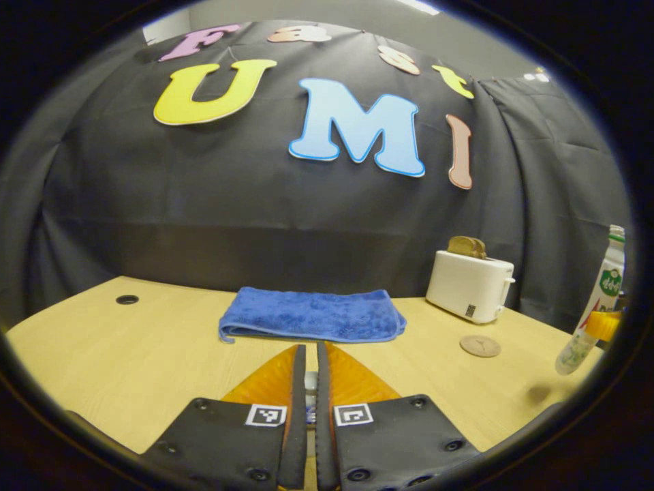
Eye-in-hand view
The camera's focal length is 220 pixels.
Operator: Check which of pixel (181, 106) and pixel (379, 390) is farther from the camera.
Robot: In this photo, of pixel (181, 106) and pixel (379, 390), the more distant one is pixel (181, 106).
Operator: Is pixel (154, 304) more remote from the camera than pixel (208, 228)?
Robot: no
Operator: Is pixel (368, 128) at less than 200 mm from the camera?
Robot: no
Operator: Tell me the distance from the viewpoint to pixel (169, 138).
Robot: The camera's distance to pixel (169, 138) comes out to 393 mm.
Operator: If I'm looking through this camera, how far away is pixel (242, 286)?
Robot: From the viewpoint of this photo, pixel (242, 286) is 508 mm away.
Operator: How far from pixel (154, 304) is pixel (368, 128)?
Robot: The distance of pixel (368, 128) from pixel (154, 304) is about 725 mm.
